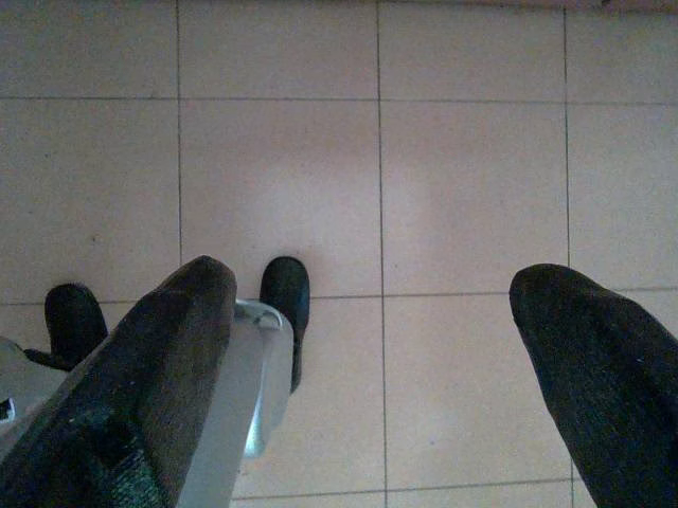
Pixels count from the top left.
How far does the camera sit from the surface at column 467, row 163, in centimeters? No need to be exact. The camera sees the surface at column 467, row 163 at a depth of 66 centimeters.
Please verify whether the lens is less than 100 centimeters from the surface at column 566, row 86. Yes
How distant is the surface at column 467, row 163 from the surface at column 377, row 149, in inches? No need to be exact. A string stretched from the surface at column 377, row 149 to the surface at column 467, row 163 would measure 6 inches.
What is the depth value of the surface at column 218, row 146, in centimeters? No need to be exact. The camera is separated from the surface at column 218, row 146 by 63 centimeters.
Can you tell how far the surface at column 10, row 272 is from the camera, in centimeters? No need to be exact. The surface at column 10, row 272 is at a depth of 62 centimeters.
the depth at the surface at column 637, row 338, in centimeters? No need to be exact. The z-distance from the camera to the surface at column 637, row 338 is 7 centimeters.
